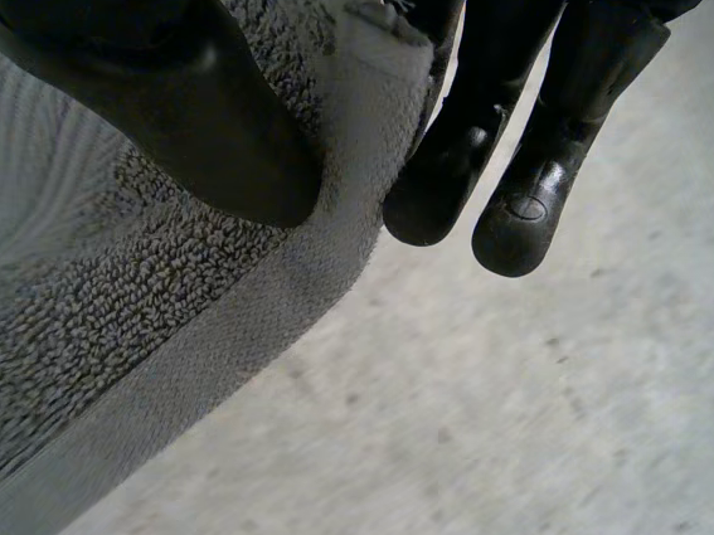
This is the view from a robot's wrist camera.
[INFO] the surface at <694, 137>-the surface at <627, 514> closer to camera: surface at <627, 514>
